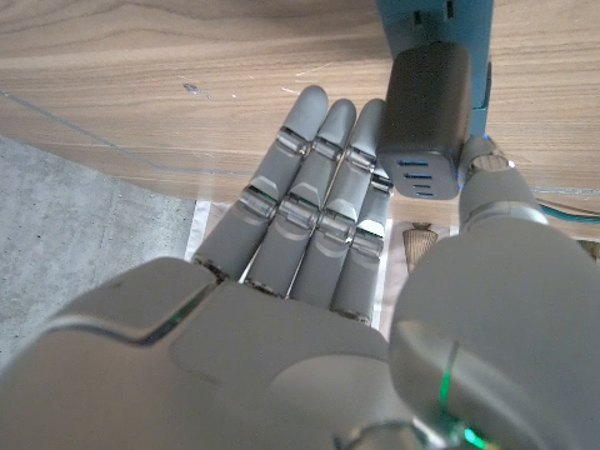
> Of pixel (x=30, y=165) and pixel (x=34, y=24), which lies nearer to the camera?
Closer: pixel (x=34, y=24)
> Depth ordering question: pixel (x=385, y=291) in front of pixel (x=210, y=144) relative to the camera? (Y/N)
N
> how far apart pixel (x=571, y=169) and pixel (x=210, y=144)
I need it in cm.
Best guess: 43.1cm.
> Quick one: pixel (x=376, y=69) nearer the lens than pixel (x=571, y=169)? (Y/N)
Y
